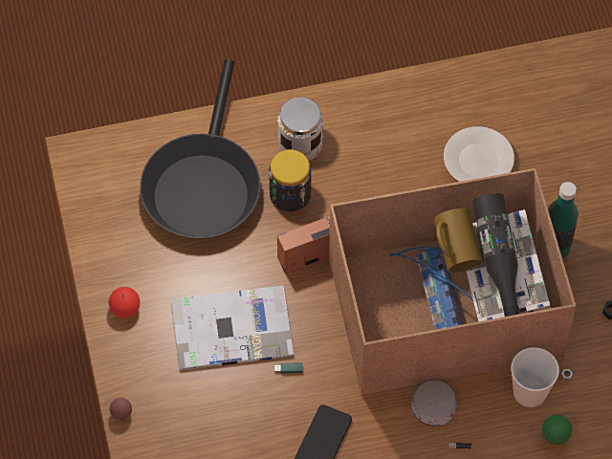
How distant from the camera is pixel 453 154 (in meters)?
4.496

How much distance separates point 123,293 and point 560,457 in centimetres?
89.2

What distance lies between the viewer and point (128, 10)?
580.4 cm

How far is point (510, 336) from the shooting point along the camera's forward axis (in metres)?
4.154

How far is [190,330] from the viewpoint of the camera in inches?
169.48

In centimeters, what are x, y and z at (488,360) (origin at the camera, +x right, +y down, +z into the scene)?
(34.6, 24.8, 422.9)

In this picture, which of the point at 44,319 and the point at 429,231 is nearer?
the point at 429,231

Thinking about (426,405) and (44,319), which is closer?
(426,405)

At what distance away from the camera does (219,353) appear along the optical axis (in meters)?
4.281

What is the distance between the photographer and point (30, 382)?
5291 mm

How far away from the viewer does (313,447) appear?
4190 mm

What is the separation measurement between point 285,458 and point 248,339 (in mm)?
254

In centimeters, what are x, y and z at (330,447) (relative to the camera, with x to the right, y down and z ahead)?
(4.6, 41.0, 419.0)

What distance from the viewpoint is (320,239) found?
4.314 m

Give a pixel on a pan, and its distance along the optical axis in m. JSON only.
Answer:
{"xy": [202, 179], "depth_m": 4.474}

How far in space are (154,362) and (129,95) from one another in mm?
1527

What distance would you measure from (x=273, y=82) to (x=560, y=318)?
1746 millimetres
